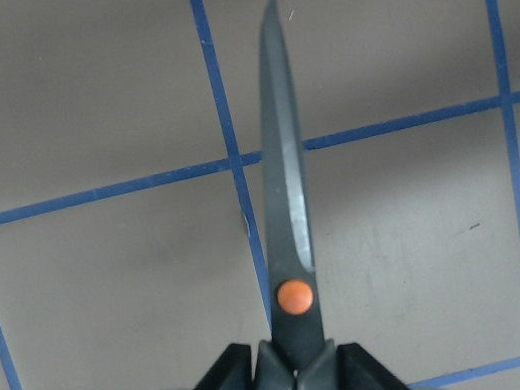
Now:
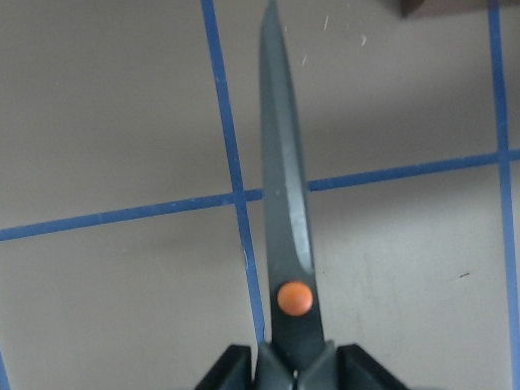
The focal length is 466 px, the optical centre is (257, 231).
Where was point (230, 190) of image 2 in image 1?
[226, 156]
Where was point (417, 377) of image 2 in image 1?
[433, 337]
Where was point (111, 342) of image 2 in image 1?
[116, 321]
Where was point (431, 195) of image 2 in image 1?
[434, 145]
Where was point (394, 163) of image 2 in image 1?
[393, 115]
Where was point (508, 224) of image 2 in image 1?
[516, 169]
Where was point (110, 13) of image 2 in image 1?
out of view
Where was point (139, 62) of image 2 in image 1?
[122, 31]
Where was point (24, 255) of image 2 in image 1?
[21, 239]
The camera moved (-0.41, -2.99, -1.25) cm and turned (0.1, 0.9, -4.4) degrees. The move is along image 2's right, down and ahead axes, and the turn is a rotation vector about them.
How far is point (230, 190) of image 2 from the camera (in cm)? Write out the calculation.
Same point in image 1: (226, 156)
Lens distortion: small
Corrected for the turn = (226, 156) rotated by (-0.1, -0.9, 4.4) degrees = (224, 154)
Shift in y = 154 - 190 = -36 px
Pixels from centre = 154 - 231 = -77 px
Depth = (focal length × move down - pixels from centre × move ahead) / shift = (466 × (-2.99) - (-77) × (-1.25)) / (-36) = (-1393.34 - 96.25) / (-36) = -1489.59 / (-36) = 41.4 cm
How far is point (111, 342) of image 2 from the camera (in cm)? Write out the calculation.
Same point in image 1: (116, 321)
Lens distortion: small
Corrected for the turn = (116, 321) rotated by (-0.1, -0.9, 4.4) degrees = (101, 311)
Shift in y = 311 - 342 = -31 px
Pixels from centre = 311 - 231 = 80 px
Depth = (focal length × move down - pixels from centre × move ahead) / shift = (466 × (-2.99) - 80 × (-1.25)) / (-31) = (-1393.34 - (-100)) / (-31) = -1293.34 / (-31) = 41.7 cm
